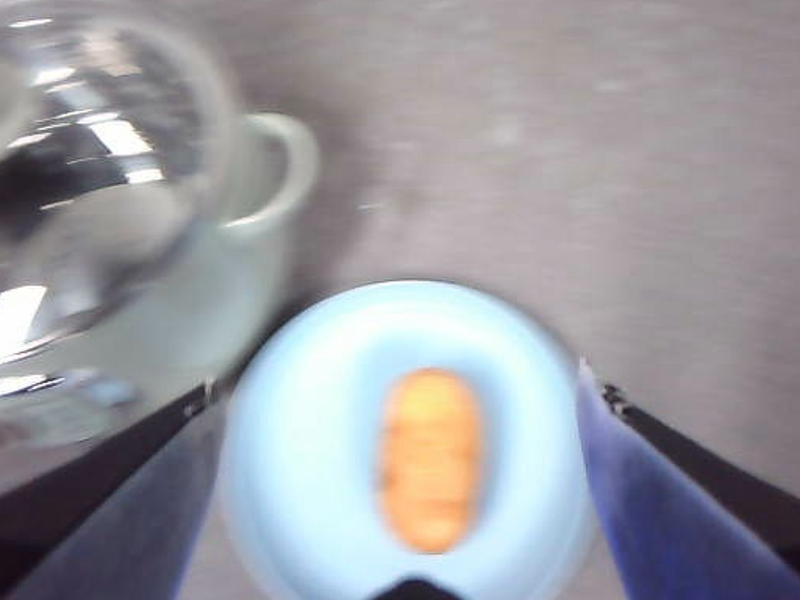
If the gripper were lined up over the lid but meant to reach the potato, which way should it shift in the image, left or right? Answer: right
In the camera image, which one lacks the other on its right side: the potato or the lid? Answer: the potato
Viewing this photo on a small screen that starts at the top and scrolls down, which of the potato or the lid comes into view first? Answer: the lid
